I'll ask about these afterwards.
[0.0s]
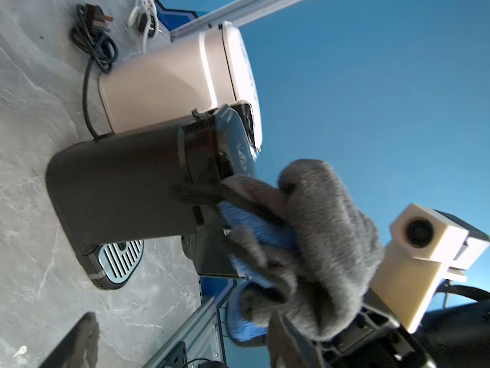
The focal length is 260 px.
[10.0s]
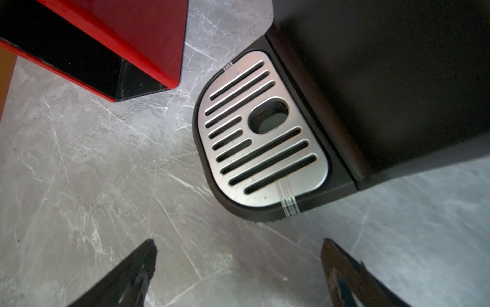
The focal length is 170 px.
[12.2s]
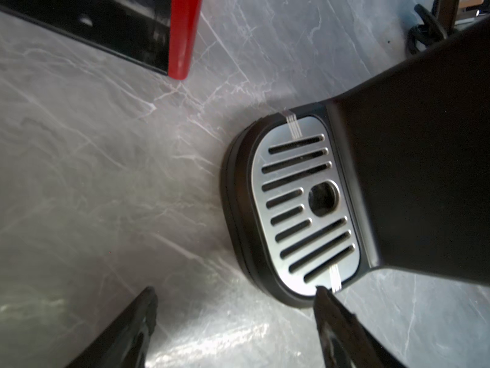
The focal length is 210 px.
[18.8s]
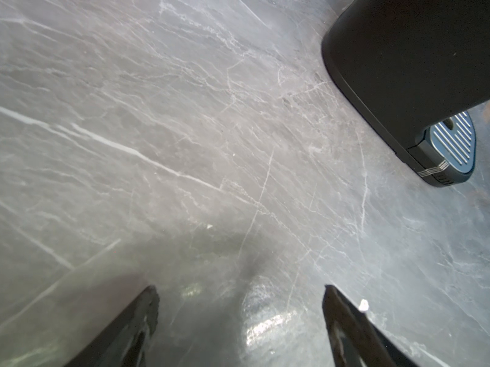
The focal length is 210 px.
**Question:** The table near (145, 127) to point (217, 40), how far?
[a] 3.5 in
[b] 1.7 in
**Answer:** [a]

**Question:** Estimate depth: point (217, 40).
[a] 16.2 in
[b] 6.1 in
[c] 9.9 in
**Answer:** [b]

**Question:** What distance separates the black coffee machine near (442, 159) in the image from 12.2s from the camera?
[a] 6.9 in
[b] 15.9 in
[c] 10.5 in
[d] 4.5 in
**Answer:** [d]

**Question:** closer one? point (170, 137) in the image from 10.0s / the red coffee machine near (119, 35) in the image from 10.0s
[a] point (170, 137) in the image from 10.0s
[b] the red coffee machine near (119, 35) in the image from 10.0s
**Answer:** [b]

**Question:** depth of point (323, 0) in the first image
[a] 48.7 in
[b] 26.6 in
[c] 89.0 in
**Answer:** [b]

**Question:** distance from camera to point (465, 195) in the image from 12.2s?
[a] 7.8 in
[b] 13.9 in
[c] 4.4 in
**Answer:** [c]

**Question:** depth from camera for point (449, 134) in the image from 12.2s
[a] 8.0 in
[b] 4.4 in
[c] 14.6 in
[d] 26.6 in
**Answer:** [b]

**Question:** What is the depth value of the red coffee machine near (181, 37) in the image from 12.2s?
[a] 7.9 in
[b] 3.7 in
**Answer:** [b]

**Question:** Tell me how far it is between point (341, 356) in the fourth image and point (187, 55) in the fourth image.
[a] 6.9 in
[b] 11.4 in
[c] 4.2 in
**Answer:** [a]

